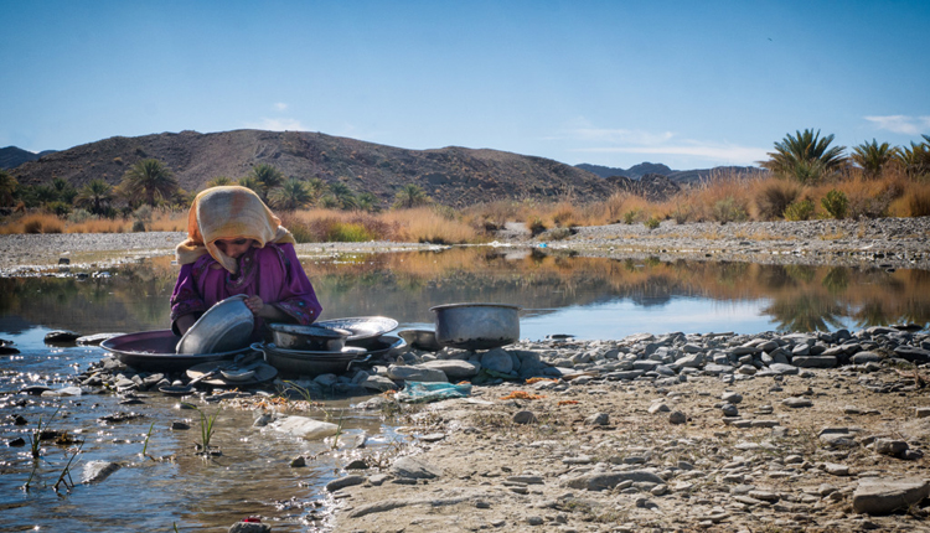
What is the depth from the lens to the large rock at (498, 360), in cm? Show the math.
Edge pixels: (480, 360), (512, 360)
True size parallel to the image plane: about 26.3 cm
Apparent size = 512 - 480 = 32 px
Focal length: about 690 px
Depth = focal length * true size / apparent size = 690 * 26.3 / 32 = 567.1 cm
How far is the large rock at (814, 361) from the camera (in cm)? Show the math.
Edge pixels: (791, 361), (837, 361)
True size parallel to the image plane: about 36.1 cm
Apparent size = 837 - 791 = 46 px
Depth = focal length * true size / apparent size = 690 * 36.1 / 46 = 541.5 cm
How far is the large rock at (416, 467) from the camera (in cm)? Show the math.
Edge pixels: (390, 466), (441, 471)
True size parallel to the image plane: about 23.5 cm
Apparent size = sqrt((441 - 390)^2 + (471 - 466)^2) = 51 px
Depth = focal length * true size / apparent size = 690 * 23.5 / 51 = 317.9 cm
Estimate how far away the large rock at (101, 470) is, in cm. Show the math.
Edge pixels: (82, 472), (120, 467)
True size parallel to the image plane: about 17.8 cm
Apparent size = sqrt((120 - 82)^2 + (472 - 467)^2) = 38 px
Depth = focal length * true size / apparent size = 690 * 17.8 / 38 = 323.2 cm
